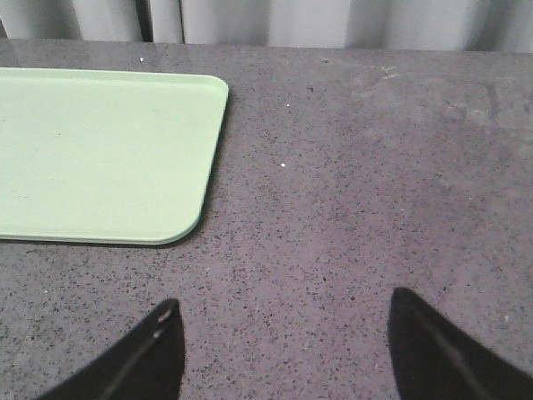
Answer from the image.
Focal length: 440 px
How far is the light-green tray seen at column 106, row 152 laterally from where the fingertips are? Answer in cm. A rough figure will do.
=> Something like 19 cm to the left.
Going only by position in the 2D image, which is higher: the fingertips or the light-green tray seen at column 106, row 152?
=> In the 2D image, the light-green tray seen at column 106, row 152 appears higher than the fingertips.
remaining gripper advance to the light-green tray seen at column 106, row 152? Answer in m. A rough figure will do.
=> 0.35 m ahead.
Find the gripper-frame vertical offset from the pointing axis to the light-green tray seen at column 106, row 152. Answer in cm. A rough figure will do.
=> The gripper should go 4 cm down.
